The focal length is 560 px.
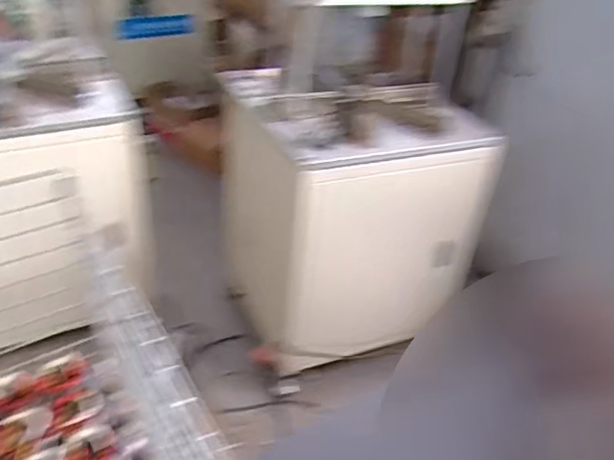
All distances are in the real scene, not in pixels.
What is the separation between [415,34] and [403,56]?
6.6 centimetres

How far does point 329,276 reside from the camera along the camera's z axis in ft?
4.541

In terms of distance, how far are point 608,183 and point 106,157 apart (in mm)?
1424

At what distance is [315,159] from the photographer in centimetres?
121.0

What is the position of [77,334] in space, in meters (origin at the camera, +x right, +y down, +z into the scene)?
(-0.477, 0.218, 1.161)

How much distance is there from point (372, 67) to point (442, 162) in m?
0.391

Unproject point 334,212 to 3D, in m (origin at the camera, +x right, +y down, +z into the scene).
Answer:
(0.064, -0.041, 1.290)

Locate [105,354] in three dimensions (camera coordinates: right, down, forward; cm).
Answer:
(-42.0, 25.9, 116.3)

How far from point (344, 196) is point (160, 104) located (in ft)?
5.325

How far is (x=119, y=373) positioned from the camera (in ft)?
3.769

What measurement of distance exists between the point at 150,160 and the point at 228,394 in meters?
0.704

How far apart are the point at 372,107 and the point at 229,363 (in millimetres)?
837

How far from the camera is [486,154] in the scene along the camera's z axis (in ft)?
4.570

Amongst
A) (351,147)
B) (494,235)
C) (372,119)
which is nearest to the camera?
(351,147)

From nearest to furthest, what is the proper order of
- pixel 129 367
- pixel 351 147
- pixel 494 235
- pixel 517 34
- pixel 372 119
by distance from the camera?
pixel 129 367 → pixel 351 147 → pixel 372 119 → pixel 517 34 → pixel 494 235

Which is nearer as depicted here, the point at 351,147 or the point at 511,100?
the point at 351,147

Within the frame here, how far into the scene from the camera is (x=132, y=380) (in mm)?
1105

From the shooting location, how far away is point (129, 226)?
1466 millimetres

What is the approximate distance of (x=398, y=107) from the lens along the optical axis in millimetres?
1412

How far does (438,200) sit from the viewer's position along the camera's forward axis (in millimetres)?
1435

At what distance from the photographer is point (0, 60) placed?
55.41 inches

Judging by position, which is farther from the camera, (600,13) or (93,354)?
(600,13)

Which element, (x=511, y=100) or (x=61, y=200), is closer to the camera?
(x=61, y=200)
